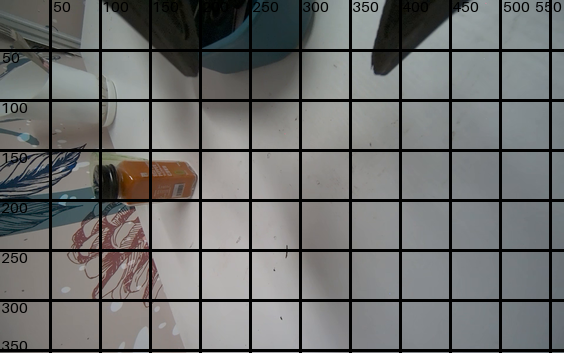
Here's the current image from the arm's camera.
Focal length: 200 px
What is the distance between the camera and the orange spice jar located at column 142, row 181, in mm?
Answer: 241 mm
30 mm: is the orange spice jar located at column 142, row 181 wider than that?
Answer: Yes
